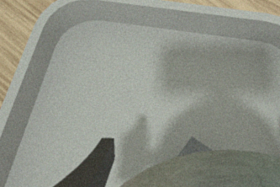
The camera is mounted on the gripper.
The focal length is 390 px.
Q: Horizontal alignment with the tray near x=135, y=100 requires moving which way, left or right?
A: Left
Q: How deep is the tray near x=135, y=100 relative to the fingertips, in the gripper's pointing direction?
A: 3.6 inches
